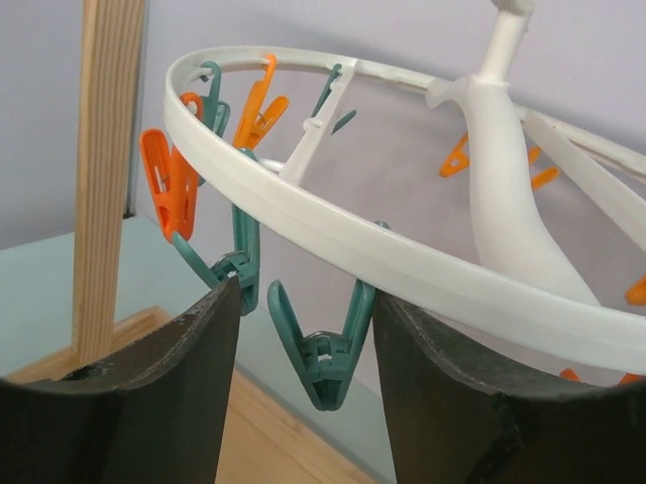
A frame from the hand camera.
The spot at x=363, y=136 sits 577 millimetres from the camera.
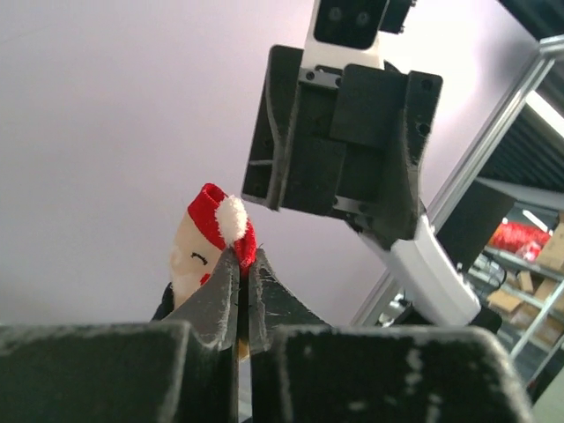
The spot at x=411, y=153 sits 207 millimetres from the camera.
